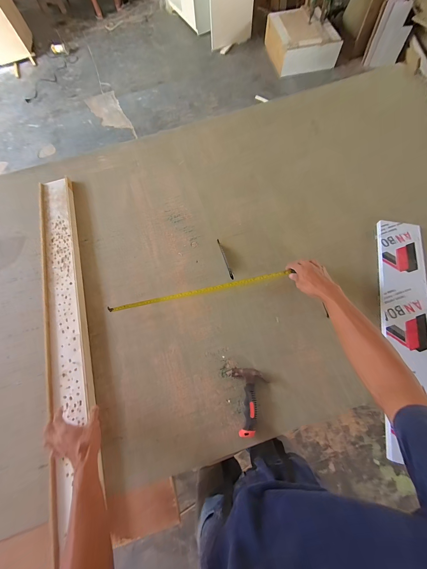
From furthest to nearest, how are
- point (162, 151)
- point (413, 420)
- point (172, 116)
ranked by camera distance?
point (172, 116) > point (162, 151) > point (413, 420)

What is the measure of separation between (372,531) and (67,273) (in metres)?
0.875

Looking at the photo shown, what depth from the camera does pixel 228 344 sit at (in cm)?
63.1

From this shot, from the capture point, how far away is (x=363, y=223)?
0.714 meters

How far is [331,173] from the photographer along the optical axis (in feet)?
2.617

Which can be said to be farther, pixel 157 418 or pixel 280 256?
pixel 280 256

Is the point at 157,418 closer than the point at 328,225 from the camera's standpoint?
Yes

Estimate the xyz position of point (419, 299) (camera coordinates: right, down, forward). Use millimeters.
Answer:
(583, 43, 610)

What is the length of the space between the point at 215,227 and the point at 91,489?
0.727 meters

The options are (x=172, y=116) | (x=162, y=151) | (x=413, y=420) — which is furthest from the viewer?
(x=172, y=116)

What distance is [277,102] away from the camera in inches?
38.23

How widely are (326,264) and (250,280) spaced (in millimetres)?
276

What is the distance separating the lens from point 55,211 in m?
0.802

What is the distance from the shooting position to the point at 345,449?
3.708 ft

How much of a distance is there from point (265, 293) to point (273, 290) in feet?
0.082

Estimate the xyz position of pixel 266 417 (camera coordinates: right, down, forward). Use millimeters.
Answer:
(137, 347, 564)

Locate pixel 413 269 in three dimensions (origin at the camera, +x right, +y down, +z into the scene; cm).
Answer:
(60.0, -4.5, 64.7)

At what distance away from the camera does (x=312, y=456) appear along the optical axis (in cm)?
110.8

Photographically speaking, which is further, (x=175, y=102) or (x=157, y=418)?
(x=175, y=102)

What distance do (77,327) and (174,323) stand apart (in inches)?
11.79

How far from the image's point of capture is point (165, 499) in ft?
1.653

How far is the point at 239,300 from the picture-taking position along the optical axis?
661mm

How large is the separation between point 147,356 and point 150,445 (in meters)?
0.216
